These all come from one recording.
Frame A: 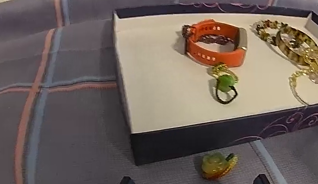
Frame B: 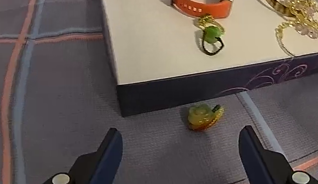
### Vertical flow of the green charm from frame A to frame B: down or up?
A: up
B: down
A

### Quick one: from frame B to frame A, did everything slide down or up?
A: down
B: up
A

